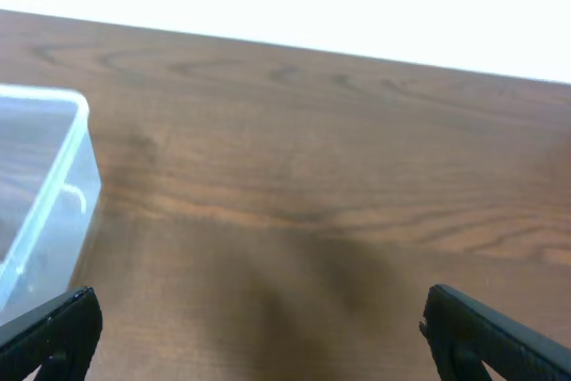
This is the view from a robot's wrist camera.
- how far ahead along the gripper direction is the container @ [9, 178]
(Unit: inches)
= 9.2
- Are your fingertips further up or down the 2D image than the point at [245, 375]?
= up
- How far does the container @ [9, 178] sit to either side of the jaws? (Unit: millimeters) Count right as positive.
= -241
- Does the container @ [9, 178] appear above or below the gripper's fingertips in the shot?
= above
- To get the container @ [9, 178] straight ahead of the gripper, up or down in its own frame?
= down
